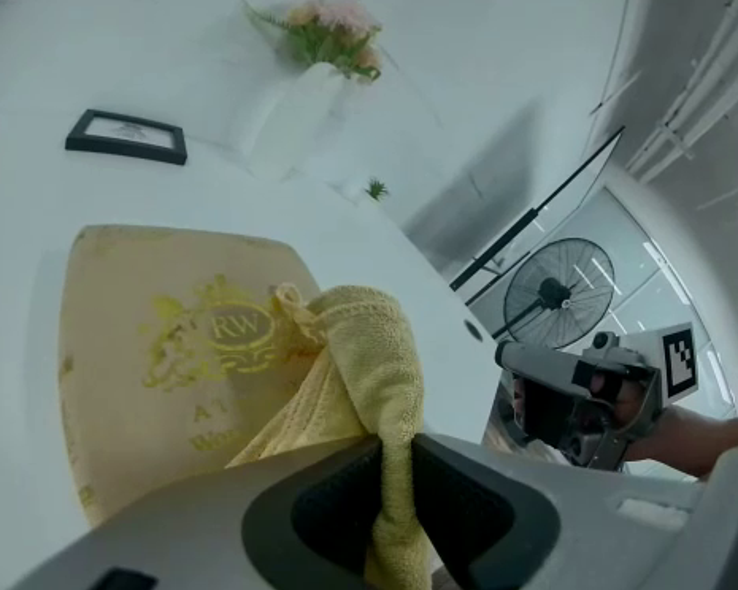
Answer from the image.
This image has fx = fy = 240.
[INFO] pixel (556, 324) depth value: 129.9 centimeters
[INFO] pixel of the floor fan: (559, 292)
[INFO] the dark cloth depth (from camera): No dark cloth in view
